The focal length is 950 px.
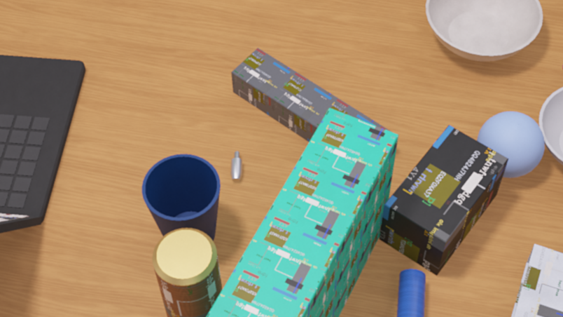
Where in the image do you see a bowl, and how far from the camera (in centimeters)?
(484, 19), 108.5 centimeters

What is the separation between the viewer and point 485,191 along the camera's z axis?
88.9 centimetres

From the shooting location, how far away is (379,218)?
0.890m

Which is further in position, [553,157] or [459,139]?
[553,157]

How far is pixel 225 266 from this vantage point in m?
0.918

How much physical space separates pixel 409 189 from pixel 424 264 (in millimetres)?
78

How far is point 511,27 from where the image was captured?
1073mm

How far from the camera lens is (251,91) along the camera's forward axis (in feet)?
3.302

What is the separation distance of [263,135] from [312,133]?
57 mm

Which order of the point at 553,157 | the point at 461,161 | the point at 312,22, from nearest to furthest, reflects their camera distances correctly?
the point at 461,161
the point at 553,157
the point at 312,22

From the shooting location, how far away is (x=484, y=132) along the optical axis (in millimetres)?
940

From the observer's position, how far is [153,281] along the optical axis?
910 mm

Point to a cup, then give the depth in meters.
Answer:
(183, 193), 0.926 meters

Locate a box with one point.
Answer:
[442,199]

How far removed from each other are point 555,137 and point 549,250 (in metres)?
0.155

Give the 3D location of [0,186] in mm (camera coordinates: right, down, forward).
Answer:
(-283, 28, 958)

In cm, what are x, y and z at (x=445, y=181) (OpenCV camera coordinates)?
(15.4, 2.2, 88.8)

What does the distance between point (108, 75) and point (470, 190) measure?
0.422 meters

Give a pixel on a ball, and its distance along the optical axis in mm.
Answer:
(514, 141), 919 mm

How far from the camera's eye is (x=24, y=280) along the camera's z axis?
91.3cm
